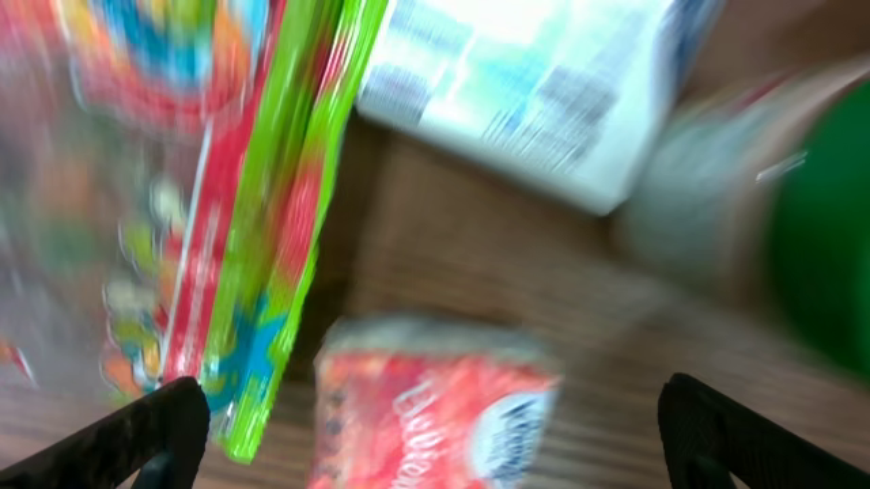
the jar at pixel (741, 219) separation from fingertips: 3.1 in
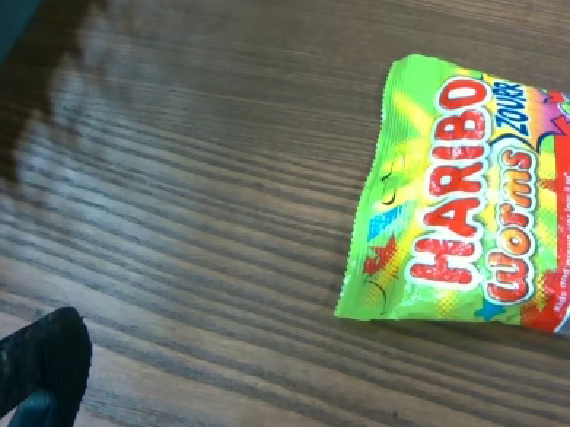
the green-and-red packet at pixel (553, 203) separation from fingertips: 4.9 in
